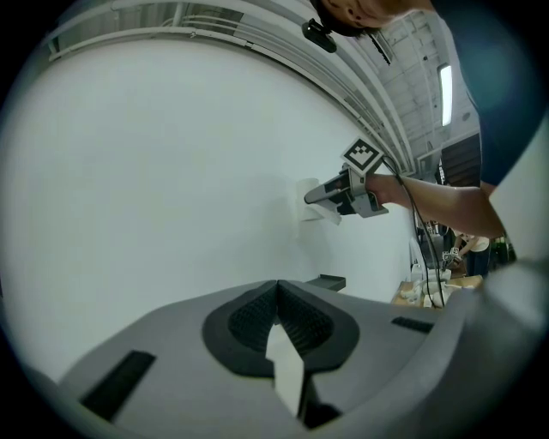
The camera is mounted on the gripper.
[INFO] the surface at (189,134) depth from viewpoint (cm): 25.1
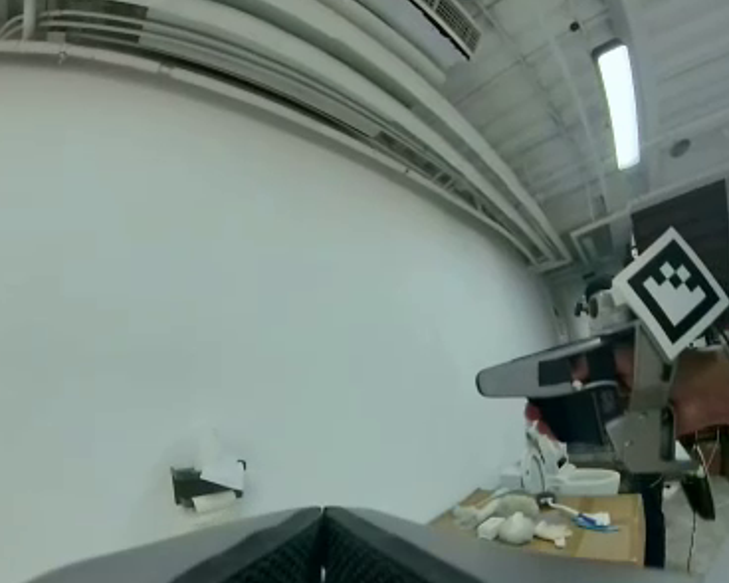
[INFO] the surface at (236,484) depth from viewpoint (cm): 51.4
